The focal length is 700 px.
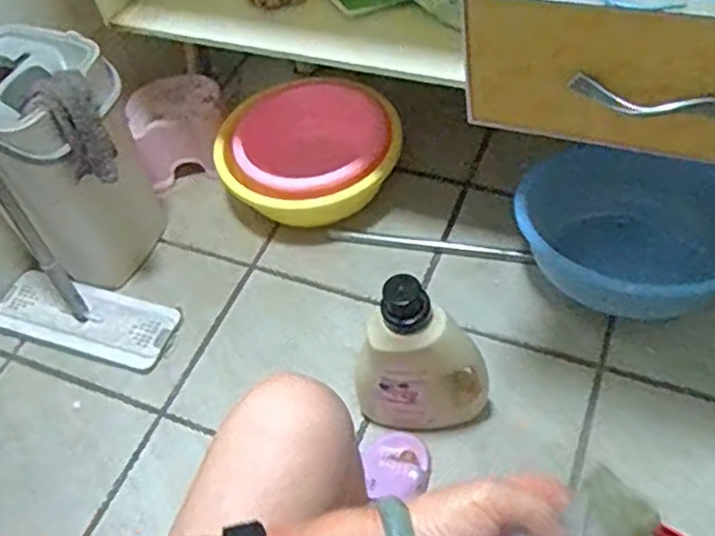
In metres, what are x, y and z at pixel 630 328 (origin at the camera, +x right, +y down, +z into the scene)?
(0.428, 0.095, 1.093)

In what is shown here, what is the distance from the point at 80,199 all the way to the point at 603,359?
99.7cm

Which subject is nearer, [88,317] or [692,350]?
[692,350]

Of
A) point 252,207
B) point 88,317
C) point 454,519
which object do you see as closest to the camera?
point 454,519

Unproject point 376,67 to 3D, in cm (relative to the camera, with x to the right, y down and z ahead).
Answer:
(2.9, -30.7, 106.5)

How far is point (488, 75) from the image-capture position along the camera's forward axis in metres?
0.625

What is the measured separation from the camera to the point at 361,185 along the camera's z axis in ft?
4.056

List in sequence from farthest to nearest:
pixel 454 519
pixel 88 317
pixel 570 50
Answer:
pixel 88 317 → pixel 570 50 → pixel 454 519

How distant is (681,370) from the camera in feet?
3.450

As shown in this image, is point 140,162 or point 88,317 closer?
point 88,317

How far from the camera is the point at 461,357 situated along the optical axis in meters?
0.895

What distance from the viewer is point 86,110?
0.968m

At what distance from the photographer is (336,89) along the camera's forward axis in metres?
1.268

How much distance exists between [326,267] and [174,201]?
0.360 meters

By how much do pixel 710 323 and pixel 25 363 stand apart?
3.654 feet

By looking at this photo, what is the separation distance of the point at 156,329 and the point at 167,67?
1.694 ft

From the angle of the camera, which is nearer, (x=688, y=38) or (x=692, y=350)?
(x=688, y=38)

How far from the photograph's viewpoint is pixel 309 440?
19.72 inches

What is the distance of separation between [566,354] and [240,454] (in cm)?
69.3

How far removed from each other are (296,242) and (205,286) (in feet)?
0.592

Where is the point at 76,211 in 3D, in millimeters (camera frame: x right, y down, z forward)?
(-551, -110, 1371)

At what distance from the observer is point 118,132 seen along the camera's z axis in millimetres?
1292

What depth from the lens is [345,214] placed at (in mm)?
1272
